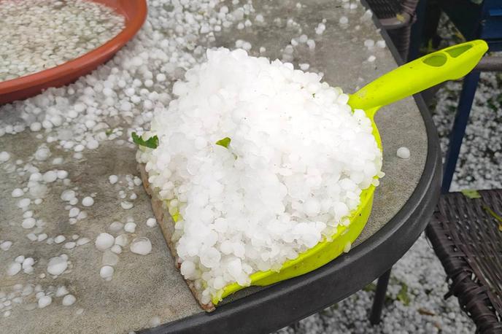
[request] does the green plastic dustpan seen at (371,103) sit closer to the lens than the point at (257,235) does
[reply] No.
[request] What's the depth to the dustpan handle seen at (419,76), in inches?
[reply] 24.9
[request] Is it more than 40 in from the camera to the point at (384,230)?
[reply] No.
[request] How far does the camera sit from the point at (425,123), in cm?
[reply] 71.6
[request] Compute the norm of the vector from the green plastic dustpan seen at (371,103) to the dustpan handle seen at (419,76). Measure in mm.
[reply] 44
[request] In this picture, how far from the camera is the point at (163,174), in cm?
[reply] 62.2
